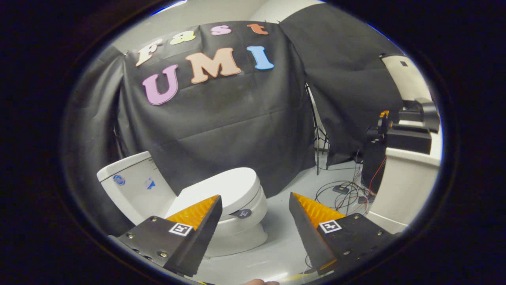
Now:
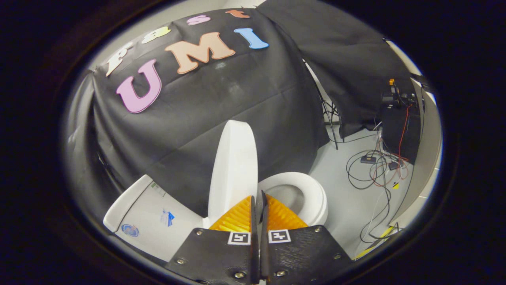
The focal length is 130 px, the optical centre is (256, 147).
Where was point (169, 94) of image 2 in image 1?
[182, 97]
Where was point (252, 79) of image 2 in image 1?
[249, 98]
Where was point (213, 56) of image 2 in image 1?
[222, 72]
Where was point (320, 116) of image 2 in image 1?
[308, 141]
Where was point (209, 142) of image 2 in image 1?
[202, 141]
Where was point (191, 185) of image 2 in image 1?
[177, 171]
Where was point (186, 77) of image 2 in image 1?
[197, 86]
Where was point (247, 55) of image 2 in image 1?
[251, 75]
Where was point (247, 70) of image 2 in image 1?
[248, 89]
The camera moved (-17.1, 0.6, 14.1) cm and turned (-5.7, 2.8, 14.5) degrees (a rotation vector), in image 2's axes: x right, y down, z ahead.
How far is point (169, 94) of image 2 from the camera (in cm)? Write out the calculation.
Match in image 1: (182, 97)
Lens distortion: too large to triangulate
Depth by eye ≈ 51.3 cm
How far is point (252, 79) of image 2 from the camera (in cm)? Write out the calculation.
Match in image 1: (249, 98)
Lens distortion: too large to triangulate
Depth by eye ≈ 66.1 cm
